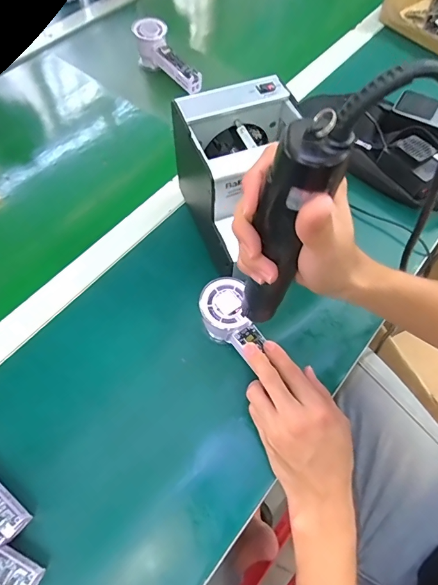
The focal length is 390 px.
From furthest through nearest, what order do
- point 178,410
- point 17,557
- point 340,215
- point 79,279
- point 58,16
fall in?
point 58,16, point 79,279, point 178,410, point 17,557, point 340,215

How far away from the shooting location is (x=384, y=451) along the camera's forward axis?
55.8 cm

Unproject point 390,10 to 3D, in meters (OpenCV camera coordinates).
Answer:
(0.333, -0.546, 0.758)

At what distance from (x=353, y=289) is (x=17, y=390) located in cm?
35.2

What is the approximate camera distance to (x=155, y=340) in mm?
445

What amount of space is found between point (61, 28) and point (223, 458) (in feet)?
3.171

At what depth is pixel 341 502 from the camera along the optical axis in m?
0.339

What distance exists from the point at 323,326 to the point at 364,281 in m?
0.181

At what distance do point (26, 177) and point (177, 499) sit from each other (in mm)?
485

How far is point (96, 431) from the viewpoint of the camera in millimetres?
402

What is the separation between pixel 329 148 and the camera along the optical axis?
0.193m

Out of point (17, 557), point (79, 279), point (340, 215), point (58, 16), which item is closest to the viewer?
point (340, 215)

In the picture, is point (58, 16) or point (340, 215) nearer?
point (340, 215)

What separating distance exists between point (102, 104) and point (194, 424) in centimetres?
54.5

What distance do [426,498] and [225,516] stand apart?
0.311 meters

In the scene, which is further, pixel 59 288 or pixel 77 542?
pixel 59 288

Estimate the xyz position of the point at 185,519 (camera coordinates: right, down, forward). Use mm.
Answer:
(-31, 211, 365)

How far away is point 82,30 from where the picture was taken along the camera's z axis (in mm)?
890

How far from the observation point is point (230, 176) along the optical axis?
14.63 inches

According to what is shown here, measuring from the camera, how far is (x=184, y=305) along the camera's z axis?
460mm

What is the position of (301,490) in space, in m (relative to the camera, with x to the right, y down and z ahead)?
(0.073, 0.174, 0.345)

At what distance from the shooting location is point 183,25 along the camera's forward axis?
1.529m
